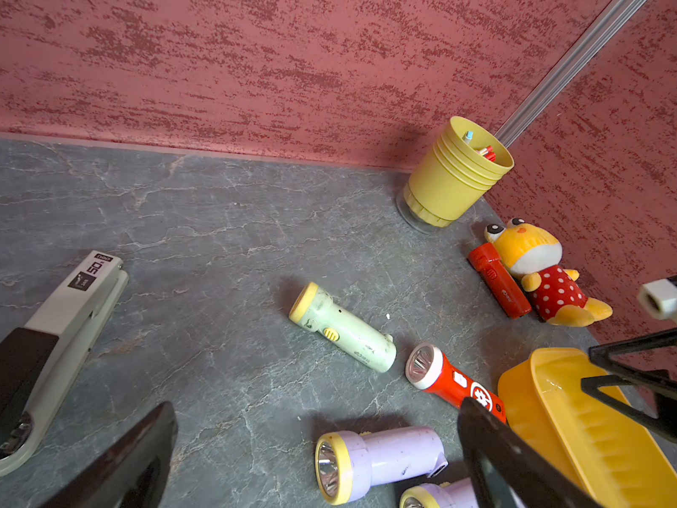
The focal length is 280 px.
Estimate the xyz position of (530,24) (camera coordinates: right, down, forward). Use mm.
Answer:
(327, -368, 513)

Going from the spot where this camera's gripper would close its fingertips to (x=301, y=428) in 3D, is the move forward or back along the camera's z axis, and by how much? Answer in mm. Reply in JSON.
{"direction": "forward", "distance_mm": 168}

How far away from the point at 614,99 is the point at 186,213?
78.6cm

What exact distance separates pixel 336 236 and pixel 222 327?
20.8 cm

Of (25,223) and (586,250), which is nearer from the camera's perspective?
(25,223)

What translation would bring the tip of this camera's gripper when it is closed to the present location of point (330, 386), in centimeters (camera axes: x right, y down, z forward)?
(-0.2, 7.9, 20.3)

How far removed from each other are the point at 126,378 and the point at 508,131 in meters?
0.846

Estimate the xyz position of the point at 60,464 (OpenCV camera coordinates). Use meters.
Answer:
(-0.191, 0.135, 0.182)

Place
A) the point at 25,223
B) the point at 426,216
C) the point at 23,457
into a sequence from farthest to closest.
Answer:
the point at 426,216 > the point at 25,223 > the point at 23,457

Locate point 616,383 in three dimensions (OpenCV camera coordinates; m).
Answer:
(0.312, 0.137, 0.348)

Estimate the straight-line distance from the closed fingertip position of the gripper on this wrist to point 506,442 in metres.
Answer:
0.054

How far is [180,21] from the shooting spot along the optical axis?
0.985 feet

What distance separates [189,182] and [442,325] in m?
0.396

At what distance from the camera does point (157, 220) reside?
314 millimetres

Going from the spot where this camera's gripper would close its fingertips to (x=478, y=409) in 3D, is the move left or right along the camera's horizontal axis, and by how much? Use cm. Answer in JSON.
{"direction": "right", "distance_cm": 4.9}

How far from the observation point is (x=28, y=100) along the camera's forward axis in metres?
0.296

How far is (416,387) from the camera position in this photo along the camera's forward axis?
0.343m

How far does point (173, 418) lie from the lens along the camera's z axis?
9.0 centimetres

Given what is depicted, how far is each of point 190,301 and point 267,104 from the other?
29.2cm

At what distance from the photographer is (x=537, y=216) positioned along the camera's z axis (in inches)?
27.61

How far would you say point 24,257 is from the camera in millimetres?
236

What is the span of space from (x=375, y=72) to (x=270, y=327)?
39.3 centimetres

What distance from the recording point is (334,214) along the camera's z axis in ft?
1.494

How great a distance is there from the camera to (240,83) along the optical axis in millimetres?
378

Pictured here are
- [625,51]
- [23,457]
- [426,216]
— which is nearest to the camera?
[23,457]

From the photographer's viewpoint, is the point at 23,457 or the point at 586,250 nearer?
the point at 23,457

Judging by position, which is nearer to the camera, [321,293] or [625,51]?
[321,293]
